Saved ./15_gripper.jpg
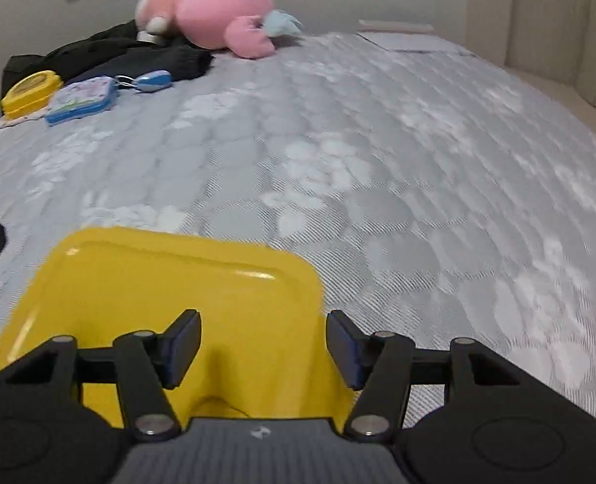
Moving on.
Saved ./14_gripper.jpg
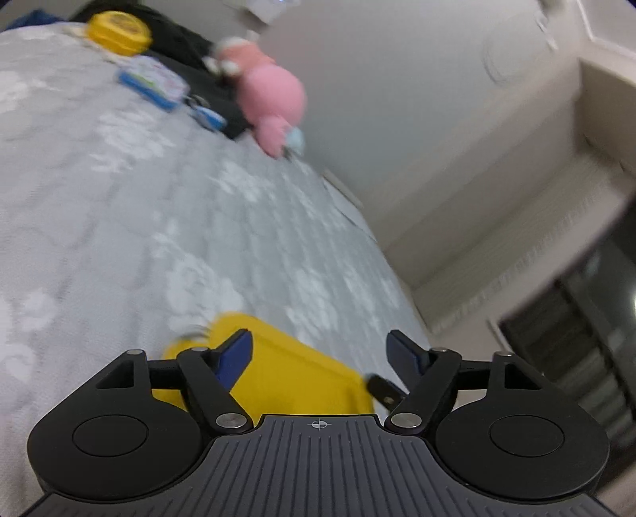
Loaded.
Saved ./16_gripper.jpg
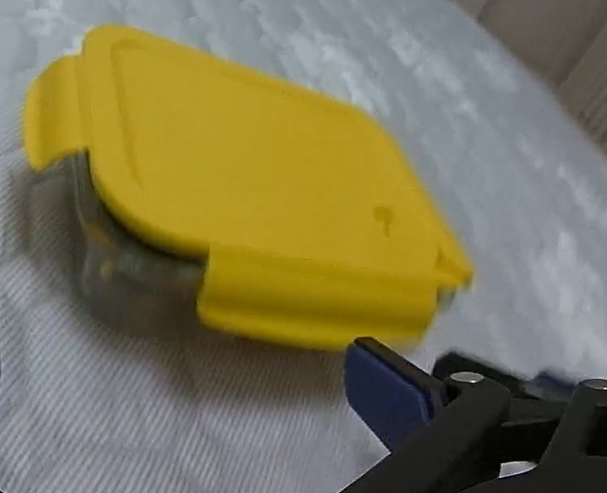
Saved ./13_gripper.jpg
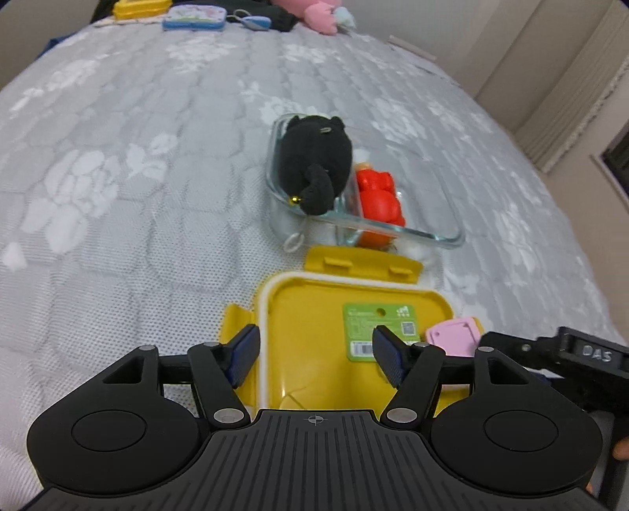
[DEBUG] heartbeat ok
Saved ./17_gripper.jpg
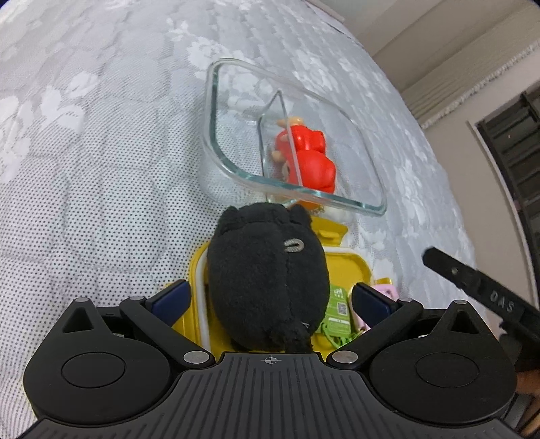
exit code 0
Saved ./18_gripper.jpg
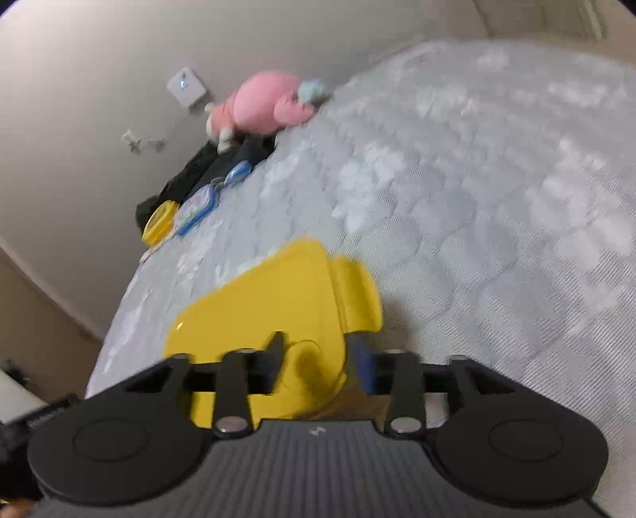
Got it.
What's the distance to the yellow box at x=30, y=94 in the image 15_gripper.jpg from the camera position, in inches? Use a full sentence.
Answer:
The distance between the camera and the yellow box at x=30, y=94 in the image 15_gripper.jpg comes out to 23.8 inches.
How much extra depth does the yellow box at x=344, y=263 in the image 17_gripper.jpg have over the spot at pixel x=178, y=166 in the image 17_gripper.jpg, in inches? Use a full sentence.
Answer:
Depth-wise, the yellow box at x=344, y=263 in the image 17_gripper.jpg exceeds the spot at pixel x=178, y=166 in the image 17_gripper.jpg by 2.2 inches.
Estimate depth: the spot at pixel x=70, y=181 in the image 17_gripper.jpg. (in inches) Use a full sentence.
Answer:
The spot at pixel x=70, y=181 in the image 17_gripper.jpg has a depth from the camera of 5.0 inches.
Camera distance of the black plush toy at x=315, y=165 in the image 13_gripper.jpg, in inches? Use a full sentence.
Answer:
The image puts the black plush toy at x=315, y=165 in the image 13_gripper.jpg at a depth of 8.5 inches.
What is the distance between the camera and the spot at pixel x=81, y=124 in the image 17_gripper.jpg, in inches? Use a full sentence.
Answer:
The estimated depth of the spot at pixel x=81, y=124 in the image 17_gripper.jpg from the camera is 5.6 inches.
